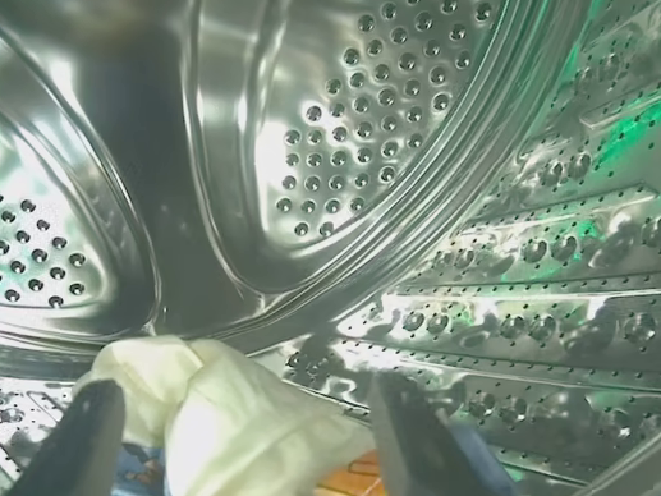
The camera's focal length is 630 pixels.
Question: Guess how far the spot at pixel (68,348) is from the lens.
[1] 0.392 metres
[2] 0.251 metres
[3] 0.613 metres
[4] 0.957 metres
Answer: [1]

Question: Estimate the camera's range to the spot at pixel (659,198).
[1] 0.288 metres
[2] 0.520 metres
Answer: [1]

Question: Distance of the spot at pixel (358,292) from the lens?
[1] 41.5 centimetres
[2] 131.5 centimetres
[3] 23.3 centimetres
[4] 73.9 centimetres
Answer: [1]

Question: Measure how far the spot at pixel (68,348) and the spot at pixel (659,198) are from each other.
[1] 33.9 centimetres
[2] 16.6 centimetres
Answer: [1]

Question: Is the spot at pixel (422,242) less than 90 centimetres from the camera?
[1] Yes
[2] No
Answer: [1]

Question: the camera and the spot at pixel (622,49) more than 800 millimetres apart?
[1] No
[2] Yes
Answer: [1]

